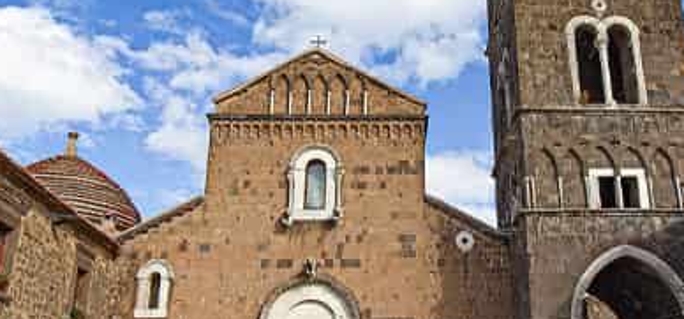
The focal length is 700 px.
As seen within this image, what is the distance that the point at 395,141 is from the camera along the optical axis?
2254cm

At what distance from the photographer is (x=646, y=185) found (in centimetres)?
1978

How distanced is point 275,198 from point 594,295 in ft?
38.2

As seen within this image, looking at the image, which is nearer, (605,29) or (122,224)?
(605,29)

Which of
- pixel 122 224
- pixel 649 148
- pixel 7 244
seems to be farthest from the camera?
pixel 122 224

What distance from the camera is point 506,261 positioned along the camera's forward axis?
20.8 meters

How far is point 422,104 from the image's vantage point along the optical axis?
22.9m

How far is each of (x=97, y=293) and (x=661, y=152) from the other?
1719cm

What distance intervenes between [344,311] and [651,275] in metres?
9.01

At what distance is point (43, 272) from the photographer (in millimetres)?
18628

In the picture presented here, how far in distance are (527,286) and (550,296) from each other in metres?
0.69

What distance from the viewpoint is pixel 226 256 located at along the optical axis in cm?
2166

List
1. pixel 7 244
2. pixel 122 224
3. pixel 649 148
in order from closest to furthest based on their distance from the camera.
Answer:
pixel 7 244 → pixel 649 148 → pixel 122 224

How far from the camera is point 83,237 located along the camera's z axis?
20797mm

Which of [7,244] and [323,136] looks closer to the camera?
[7,244]

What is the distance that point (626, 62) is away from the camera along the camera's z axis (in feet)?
72.1

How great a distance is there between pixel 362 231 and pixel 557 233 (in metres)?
5.92

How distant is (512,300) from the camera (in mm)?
20282

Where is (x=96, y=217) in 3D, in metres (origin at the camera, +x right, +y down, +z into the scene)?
(-8.47, 2.06, 26.37)

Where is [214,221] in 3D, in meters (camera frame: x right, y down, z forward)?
(-3.73, 1.88, 22.12)

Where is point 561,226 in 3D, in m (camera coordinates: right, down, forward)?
(6.39, 1.93, 19.44)

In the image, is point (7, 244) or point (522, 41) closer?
point (7, 244)

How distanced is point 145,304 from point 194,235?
2.38 m
